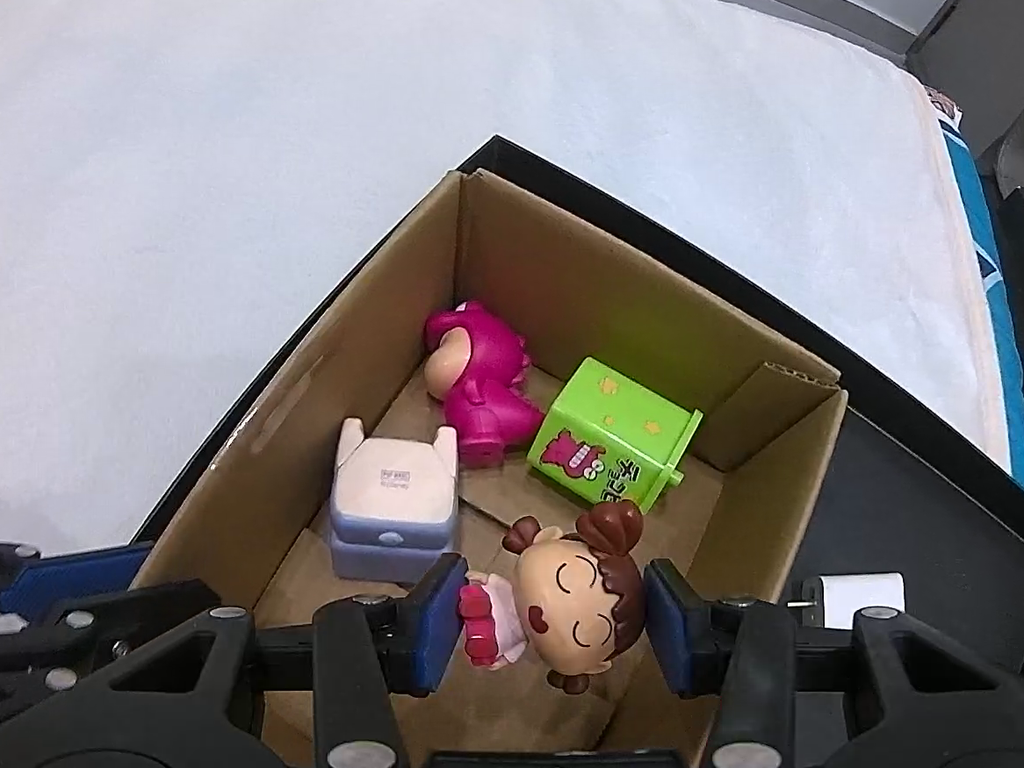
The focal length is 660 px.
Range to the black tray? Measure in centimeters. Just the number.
31.7
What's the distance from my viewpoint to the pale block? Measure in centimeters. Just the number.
21.8
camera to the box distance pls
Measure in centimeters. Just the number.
21.4
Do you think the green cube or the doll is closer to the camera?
doll
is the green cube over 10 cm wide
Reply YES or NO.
NO
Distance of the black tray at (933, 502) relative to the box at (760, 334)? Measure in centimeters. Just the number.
18.9
